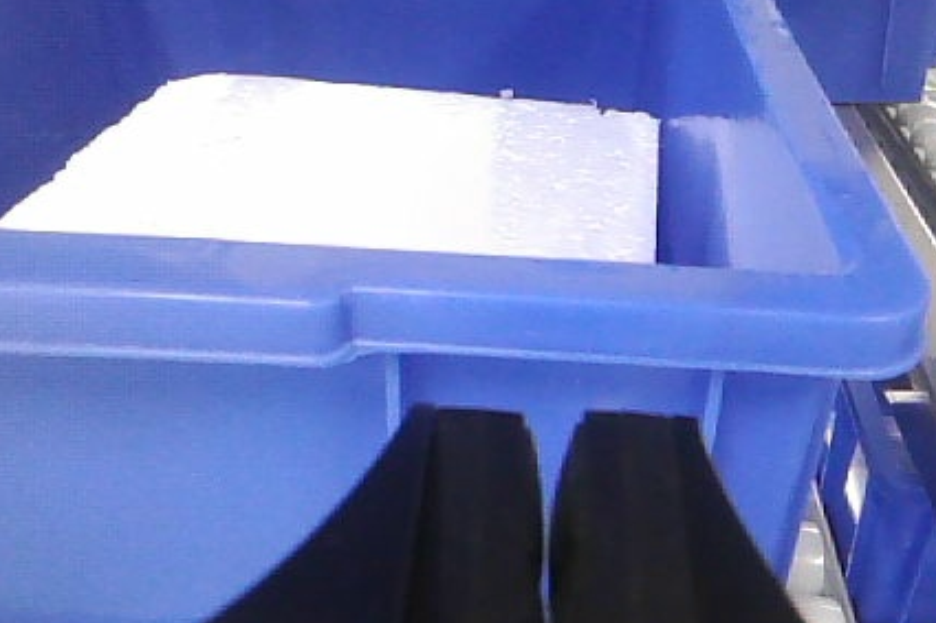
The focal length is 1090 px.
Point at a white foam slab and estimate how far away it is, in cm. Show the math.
Location: (349, 161)
Opposite edges: (82, 149), (656, 182)
Apparent span = sqrt((656 - 82)**2 + (182 - 149)**2) = 575 px
Physical span ~ 24.4 cm
Distance from the camera = focal length * physical span / apparent span = 1090 * 24.4 / 575 = 46.3 cm
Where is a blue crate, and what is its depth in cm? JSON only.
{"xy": [280, 494], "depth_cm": 24.6}
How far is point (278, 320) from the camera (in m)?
0.199
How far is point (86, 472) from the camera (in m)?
0.244
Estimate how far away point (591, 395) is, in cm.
22.8
